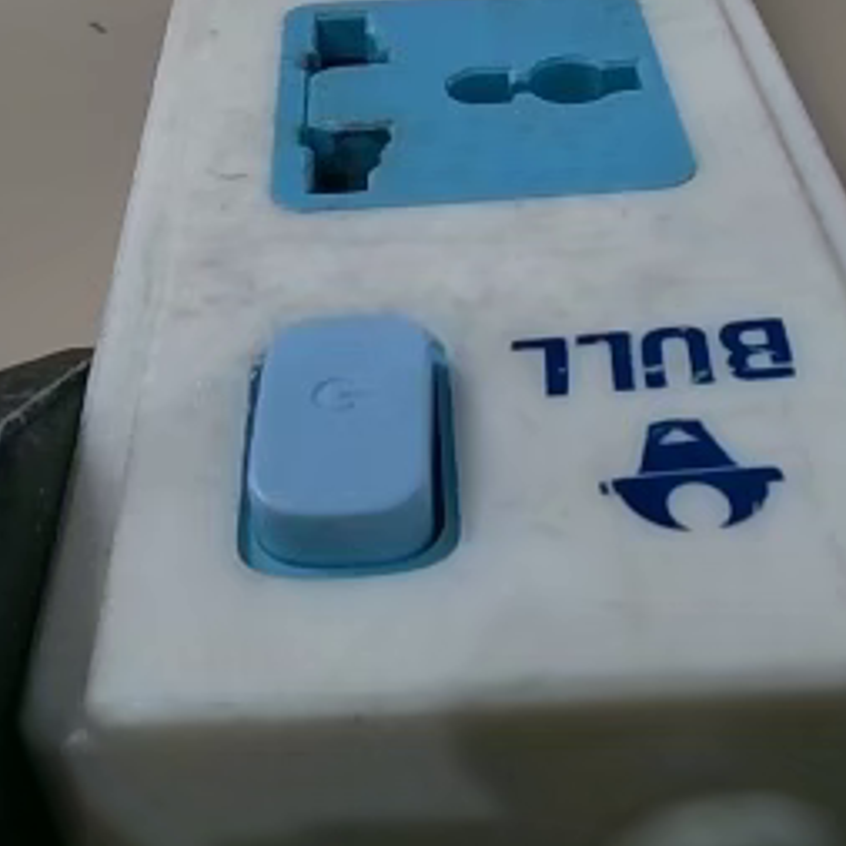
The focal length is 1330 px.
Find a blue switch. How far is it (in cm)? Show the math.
Position in the image: (346, 459)
Endpoints: (249, 444), (443, 444)
Apparent span = 443 − 249 = 194 px
True span ≈ 1.0 cm
Distance from the camera = focal length × true span ÷ apparent span = 1330 × 1.0 ÷ 194 = 6.9 cm
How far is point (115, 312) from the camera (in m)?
0.087
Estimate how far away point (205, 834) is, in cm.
6.7
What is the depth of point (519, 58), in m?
0.111
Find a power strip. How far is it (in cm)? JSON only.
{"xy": [536, 576], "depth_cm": 6.8}
